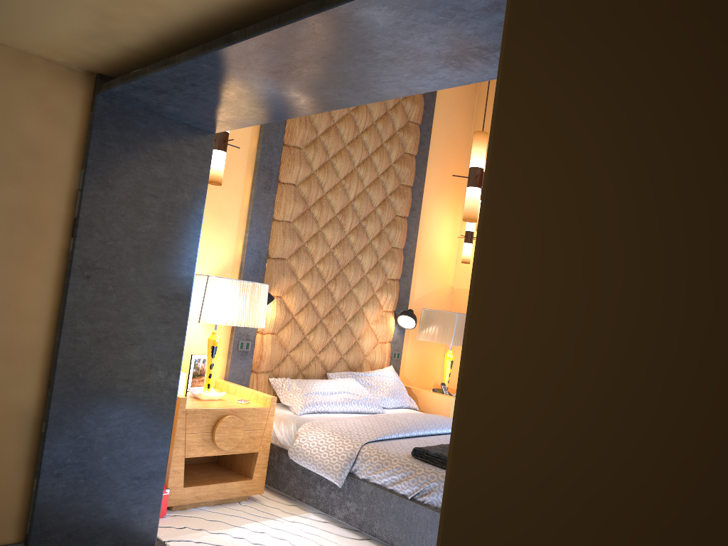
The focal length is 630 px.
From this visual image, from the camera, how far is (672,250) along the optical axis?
0.42 meters

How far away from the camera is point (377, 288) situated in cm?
564

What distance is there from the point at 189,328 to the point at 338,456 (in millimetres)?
1438

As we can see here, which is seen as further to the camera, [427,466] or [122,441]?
[427,466]

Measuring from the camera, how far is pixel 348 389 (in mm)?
4994

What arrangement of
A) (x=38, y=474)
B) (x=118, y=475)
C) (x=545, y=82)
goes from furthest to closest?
(x=118, y=475), (x=38, y=474), (x=545, y=82)

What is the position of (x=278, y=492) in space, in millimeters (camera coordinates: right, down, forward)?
(-596, 1434, 4385)

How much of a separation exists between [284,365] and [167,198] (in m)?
2.28

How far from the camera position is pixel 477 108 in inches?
260

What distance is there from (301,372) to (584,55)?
15.6 ft

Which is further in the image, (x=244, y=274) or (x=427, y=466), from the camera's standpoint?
(x=244, y=274)

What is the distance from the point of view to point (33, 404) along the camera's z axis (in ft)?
8.64

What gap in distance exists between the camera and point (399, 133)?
18.8 feet

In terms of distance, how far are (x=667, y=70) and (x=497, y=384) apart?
0.26 m

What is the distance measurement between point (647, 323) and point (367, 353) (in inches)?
206

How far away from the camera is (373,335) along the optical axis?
5.64 m

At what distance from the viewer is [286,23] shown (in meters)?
1.75

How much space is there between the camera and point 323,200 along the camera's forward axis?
5126 millimetres

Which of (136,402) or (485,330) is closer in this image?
(485,330)

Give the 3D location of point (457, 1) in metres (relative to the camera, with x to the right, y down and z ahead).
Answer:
(0.22, -0.68, 1.50)

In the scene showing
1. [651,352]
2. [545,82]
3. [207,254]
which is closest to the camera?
[651,352]

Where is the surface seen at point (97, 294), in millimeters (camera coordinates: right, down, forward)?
(-1163, 37, 2746)

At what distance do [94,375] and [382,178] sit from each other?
3.42 metres
